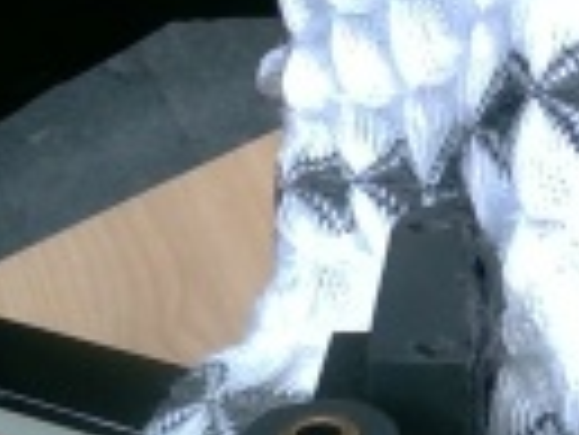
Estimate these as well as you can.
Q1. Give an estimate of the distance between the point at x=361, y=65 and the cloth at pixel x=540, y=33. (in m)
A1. approximately 0.039m

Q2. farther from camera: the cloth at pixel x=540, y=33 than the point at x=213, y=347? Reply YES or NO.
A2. NO

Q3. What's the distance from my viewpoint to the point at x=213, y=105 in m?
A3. approximately 1.408m

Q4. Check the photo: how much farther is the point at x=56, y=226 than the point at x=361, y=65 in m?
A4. approximately 1.209m

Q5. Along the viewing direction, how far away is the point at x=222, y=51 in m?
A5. approximately 1.467m

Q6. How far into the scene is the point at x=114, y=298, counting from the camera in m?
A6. approximately 0.516m

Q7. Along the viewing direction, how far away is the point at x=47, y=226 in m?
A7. approximately 1.339m

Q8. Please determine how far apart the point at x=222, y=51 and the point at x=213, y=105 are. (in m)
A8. approximately 0.104m

